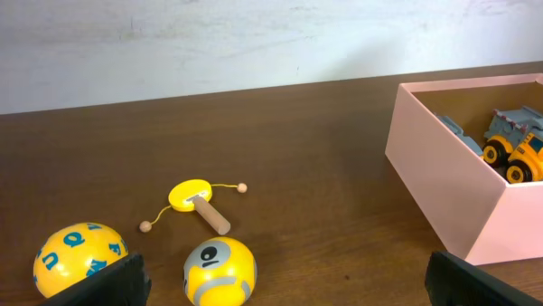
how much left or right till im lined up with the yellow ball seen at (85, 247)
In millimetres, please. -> 157 mm left
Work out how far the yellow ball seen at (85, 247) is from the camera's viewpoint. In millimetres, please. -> 223 mm
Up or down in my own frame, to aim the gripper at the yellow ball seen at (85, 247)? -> down
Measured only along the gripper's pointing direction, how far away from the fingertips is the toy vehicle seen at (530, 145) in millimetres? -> 231 mm
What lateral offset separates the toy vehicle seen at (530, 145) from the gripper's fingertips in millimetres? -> 269 mm right
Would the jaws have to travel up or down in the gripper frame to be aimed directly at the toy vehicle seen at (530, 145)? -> down
